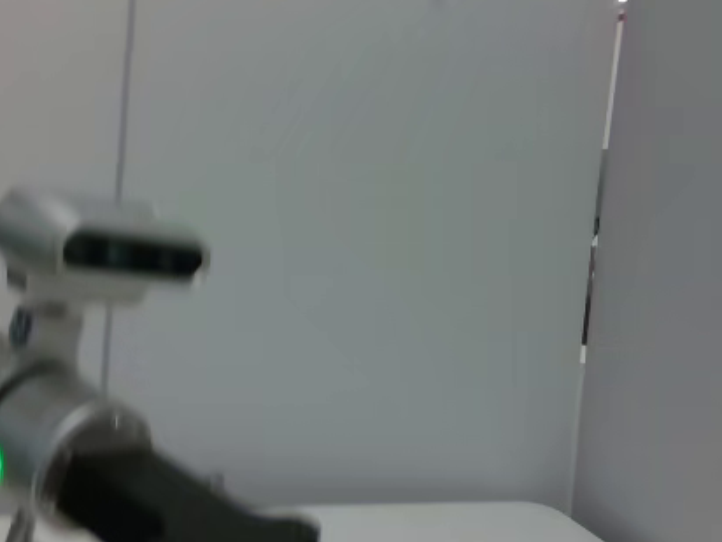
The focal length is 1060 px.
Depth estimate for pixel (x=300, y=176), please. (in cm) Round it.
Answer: approx. 86 centimetres
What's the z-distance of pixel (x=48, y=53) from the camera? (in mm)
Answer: approx. 788 millimetres
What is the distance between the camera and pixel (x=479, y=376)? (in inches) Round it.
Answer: approx. 37 inches
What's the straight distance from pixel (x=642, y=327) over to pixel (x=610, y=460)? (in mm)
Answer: approx. 122 millimetres
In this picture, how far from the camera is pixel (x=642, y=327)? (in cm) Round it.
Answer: approx. 87 centimetres
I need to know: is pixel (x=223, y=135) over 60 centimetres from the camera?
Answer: yes
